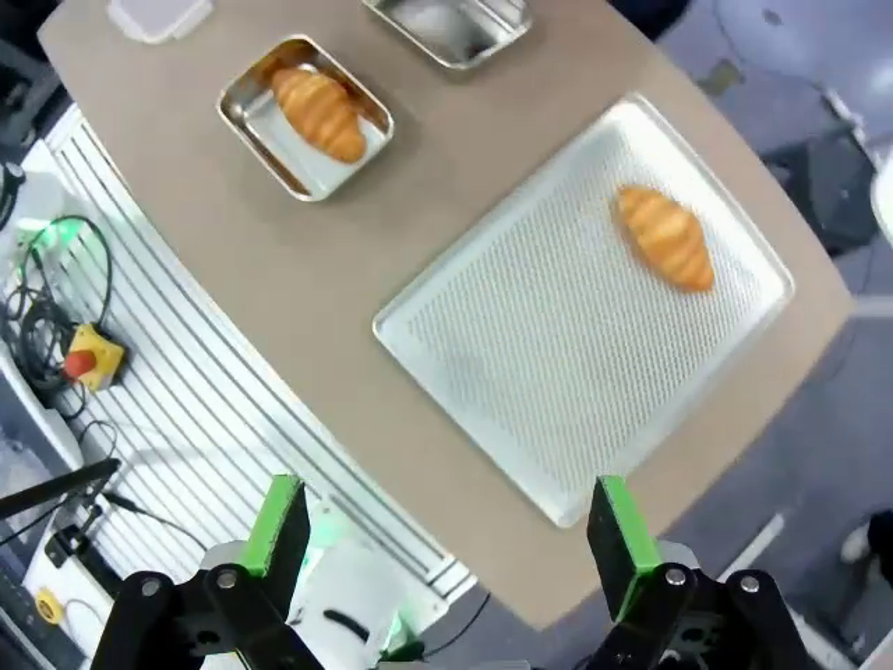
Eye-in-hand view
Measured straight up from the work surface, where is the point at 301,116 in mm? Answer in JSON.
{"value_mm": 44}
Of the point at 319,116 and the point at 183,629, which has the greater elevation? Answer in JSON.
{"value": "point at 183,629"}
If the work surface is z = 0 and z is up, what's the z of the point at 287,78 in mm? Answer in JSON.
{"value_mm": 38}
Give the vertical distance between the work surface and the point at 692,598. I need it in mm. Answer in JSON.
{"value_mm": 442}
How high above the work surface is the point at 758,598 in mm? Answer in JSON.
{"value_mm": 449}
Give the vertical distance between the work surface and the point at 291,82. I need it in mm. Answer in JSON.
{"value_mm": 42}
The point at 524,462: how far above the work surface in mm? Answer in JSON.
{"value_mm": 0}
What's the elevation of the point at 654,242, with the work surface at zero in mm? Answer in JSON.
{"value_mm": 37}
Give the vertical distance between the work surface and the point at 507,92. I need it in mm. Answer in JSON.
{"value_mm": 0}
